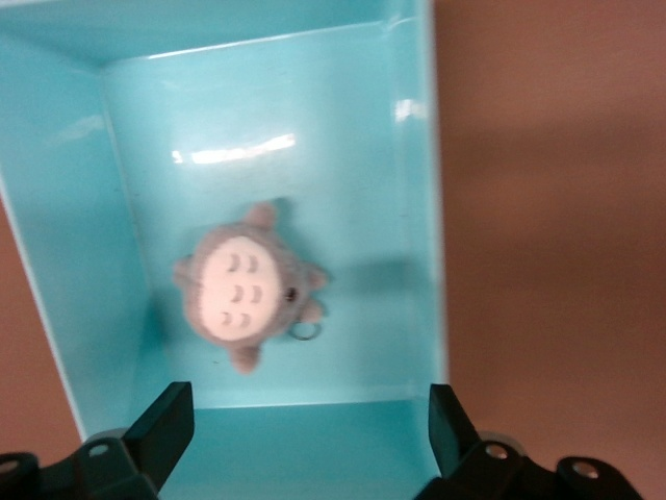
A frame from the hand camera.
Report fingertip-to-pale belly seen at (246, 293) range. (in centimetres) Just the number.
11.7
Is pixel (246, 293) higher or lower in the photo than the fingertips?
higher
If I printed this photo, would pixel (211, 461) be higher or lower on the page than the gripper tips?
lower
